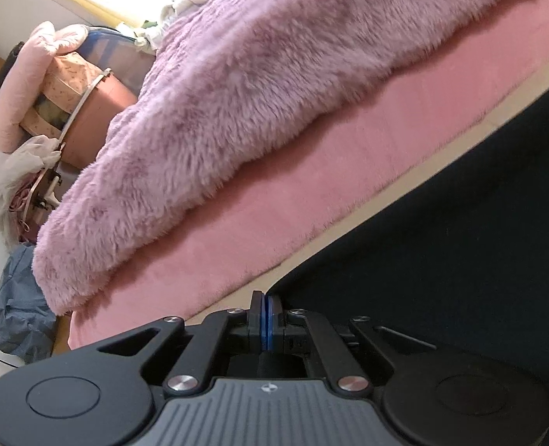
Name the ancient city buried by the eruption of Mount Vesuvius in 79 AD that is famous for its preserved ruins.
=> Pompeii
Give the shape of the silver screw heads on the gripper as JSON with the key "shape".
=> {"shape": "round"}
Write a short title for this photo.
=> Gripper over layered soft fabrics
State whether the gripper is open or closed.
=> Closed
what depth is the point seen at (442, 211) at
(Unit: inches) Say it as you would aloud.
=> five inches
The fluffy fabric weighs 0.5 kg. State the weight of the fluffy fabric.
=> 0.5 kg
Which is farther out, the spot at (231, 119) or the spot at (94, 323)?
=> the spot at (94, 323)
